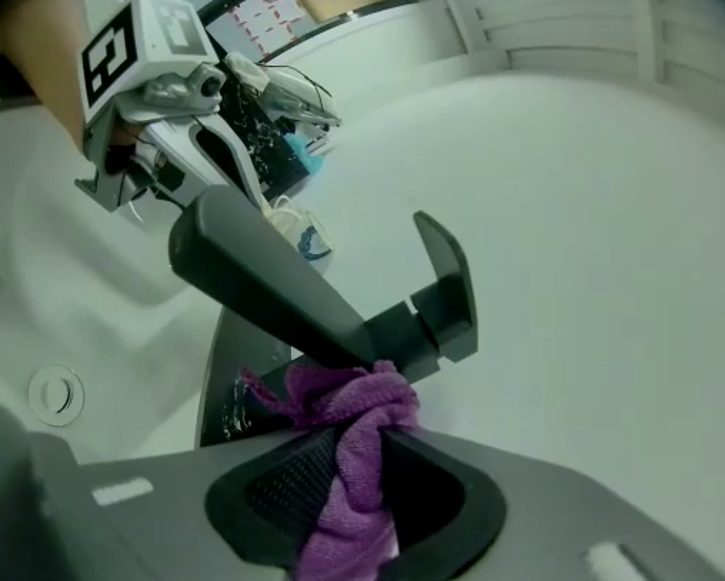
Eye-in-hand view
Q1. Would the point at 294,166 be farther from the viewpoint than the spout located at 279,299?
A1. yes

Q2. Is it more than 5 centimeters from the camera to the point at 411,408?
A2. yes

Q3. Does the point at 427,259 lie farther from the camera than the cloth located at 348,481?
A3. yes

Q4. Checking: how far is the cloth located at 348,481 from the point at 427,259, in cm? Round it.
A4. 23

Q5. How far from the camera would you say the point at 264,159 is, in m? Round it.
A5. 0.67

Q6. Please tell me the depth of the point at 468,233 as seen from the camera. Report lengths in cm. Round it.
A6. 25

